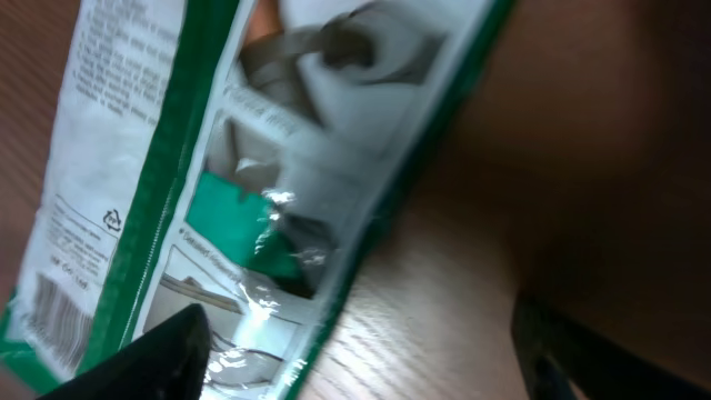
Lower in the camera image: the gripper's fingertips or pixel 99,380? Pixel 99,380 is lower in the camera image.
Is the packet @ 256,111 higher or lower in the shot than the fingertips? The packet @ 256,111 is higher in the shot.
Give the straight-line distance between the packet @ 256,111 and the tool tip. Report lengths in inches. 2.6 inches away.
